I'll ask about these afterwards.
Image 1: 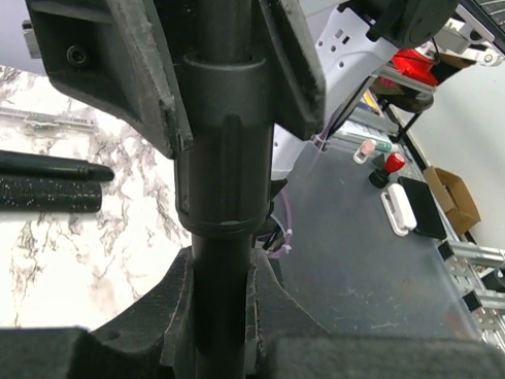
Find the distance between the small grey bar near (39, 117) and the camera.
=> ~583 millimetres.
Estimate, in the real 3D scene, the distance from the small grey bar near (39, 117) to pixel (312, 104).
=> ~595 millimetres.
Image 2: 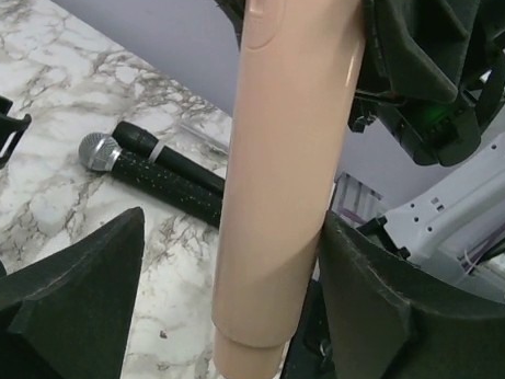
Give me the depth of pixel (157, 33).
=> ~808 millimetres.
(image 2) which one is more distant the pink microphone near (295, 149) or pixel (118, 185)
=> Pixel (118, 185).
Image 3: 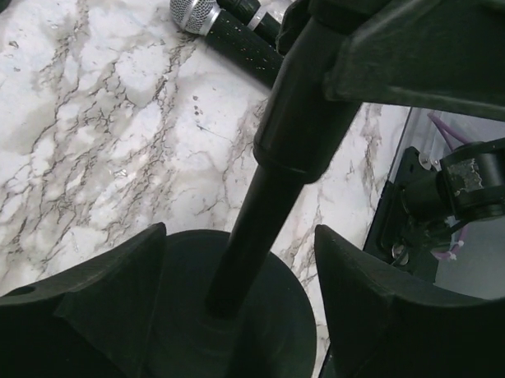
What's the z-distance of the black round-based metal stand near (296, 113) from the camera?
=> ~85 millimetres.
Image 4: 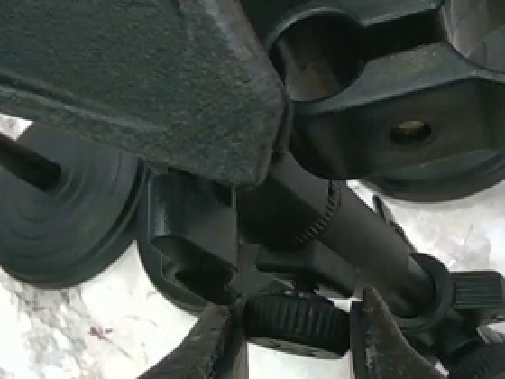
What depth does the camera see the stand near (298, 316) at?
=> ~129 millimetres.
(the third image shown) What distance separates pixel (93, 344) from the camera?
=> ~83 millimetres.
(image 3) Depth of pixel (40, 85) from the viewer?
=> ~283 millimetres.
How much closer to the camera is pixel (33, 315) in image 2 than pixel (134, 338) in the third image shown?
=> 37 millimetres.
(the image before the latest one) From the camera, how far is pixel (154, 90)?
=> ~336 millimetres.
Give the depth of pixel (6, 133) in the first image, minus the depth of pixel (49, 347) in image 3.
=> 482 millimetres.
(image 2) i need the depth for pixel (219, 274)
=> ~139 millimetres.
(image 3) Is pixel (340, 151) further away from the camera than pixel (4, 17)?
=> Yes.
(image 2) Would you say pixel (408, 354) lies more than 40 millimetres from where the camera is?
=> Yes.
